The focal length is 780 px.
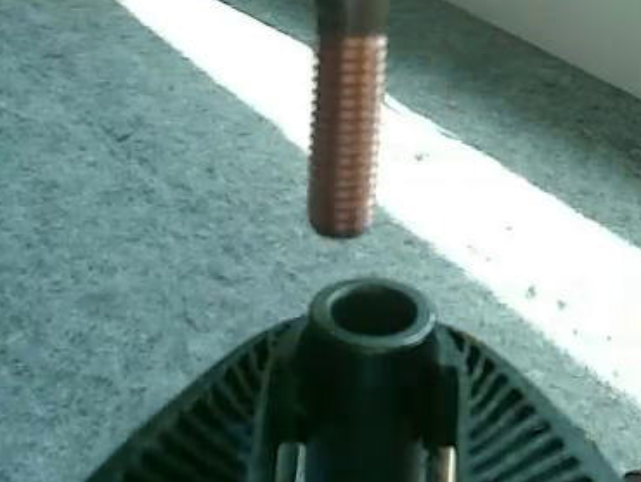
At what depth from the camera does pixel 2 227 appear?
0.321m

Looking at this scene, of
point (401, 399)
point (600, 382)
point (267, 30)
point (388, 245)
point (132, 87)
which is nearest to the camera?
point (401, 399)

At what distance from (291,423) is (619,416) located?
20.0cm

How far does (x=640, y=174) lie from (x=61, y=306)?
0.963ft

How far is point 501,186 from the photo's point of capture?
0.382m

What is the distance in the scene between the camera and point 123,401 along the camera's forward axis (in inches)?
10.33

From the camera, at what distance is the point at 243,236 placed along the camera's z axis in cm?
33.1

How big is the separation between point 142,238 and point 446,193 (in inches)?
5.56

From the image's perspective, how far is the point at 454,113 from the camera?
0.435 metres

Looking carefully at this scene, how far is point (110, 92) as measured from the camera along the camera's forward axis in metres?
0.408

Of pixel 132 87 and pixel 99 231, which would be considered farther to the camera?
pixel 132 87

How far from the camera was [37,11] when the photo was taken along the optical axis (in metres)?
0.469

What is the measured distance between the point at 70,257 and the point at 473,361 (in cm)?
22.8

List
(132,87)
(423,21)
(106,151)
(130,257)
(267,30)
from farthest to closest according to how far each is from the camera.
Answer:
(423,21) → (267,30) → (132,87) → (106,151) → (130,257)

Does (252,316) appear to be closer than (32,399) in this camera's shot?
No

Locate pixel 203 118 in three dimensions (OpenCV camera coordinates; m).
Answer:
(-0.058, -0.061, 0.398)

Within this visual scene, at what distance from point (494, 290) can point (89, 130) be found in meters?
0.202

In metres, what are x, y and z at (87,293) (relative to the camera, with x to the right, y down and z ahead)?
(-0.084, 0.019, 0.298)

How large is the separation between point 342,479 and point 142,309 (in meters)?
0.186

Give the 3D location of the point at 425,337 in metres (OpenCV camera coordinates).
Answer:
(0.015, 0.014, 0.111)

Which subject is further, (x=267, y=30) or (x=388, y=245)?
(x=267, y=30)

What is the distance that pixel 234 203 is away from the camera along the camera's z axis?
347mm

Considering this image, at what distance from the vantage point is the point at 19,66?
16.44 inches
